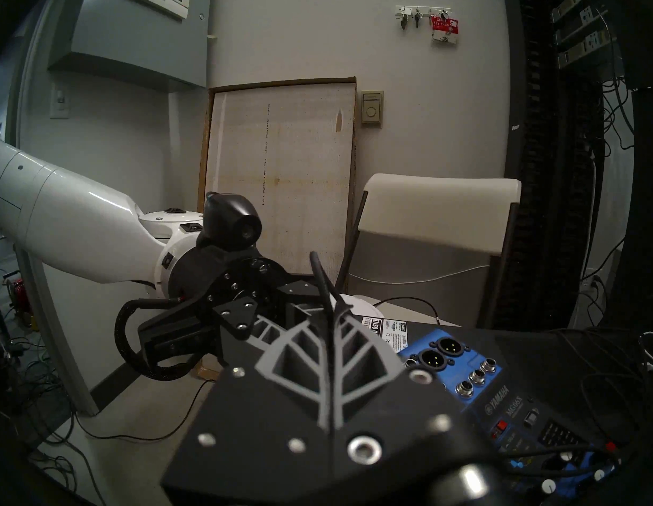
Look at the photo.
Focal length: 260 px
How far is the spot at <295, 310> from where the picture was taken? 16.9 centimeters.
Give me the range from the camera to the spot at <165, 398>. 95.7 centimeters.
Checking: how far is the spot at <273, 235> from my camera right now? 102.2 centimeters.
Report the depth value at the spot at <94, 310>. 82.5 centimeters.
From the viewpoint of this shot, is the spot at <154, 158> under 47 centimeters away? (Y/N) N.
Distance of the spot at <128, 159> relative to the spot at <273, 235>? 64.1 centimeters.
